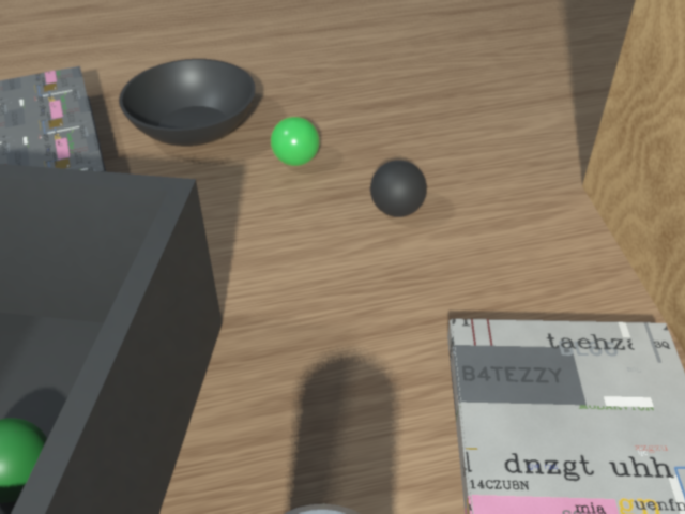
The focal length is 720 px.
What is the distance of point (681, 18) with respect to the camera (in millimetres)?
422

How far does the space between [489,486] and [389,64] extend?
1.519 feet

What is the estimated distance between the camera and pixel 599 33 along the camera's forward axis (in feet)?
2.484

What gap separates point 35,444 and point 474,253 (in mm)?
311

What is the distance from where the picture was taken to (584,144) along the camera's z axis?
0.615 m

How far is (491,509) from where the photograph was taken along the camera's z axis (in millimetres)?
361

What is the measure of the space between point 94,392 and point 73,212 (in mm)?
148

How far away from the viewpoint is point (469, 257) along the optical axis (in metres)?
0.516

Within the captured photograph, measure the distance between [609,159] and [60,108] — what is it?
17.36 inches

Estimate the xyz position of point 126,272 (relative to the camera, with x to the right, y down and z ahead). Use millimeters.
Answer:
(-130, 9, 431)

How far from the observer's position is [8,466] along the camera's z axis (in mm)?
354

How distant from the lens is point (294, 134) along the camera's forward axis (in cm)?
56.6

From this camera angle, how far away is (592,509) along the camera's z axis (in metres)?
0.361

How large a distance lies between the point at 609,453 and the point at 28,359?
0.347 m

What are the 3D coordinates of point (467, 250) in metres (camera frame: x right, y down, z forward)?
(0.090, -0.005, 0.522)

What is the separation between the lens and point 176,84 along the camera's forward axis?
2.141 feet

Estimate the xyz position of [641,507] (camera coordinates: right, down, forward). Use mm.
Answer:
(149, 125, 362)
